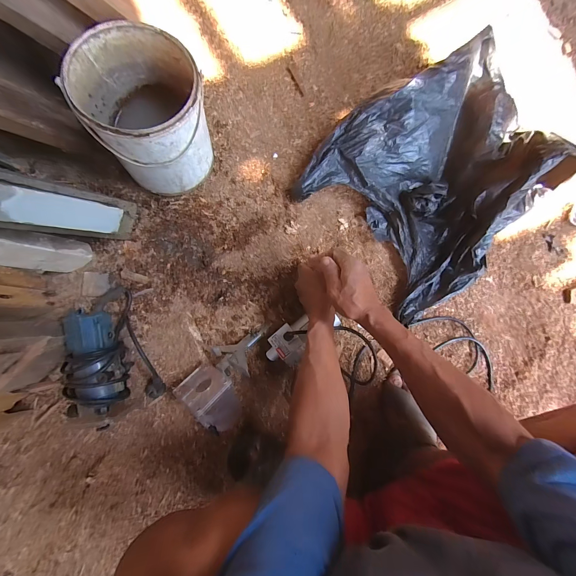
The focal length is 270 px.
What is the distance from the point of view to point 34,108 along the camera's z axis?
0.465m

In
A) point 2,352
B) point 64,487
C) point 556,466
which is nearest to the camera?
point 556,466

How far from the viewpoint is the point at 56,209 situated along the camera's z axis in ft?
1.371

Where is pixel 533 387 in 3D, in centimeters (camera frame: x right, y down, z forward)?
(56.1, 22.7, 62.1)

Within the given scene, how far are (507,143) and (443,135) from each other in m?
0.132

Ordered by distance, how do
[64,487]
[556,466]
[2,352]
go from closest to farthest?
[556,466], [2,352], [64,487]

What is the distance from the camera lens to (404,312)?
57.0 cm

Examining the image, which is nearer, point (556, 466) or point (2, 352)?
point (556, 466)

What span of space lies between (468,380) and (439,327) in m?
0.302

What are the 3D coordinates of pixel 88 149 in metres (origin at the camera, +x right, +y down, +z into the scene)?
(-0.384, -0.267, 0.523)

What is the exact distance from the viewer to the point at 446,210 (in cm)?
60.7

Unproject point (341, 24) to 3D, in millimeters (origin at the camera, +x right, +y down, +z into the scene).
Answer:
(122, -601, 621)

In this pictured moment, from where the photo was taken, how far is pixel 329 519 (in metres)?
0.271

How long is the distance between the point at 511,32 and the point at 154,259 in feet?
3.226

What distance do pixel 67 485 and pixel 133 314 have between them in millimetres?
347

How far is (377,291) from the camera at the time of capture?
60.6 centimetres

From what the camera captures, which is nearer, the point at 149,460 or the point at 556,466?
the point at 556,466

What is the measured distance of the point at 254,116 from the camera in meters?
0.599

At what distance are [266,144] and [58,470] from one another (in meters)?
0.782

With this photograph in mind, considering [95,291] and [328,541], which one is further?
[95,291]

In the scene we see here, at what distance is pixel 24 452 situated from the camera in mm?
513

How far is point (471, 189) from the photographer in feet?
1.900

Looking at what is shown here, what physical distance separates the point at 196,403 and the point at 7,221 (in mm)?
382
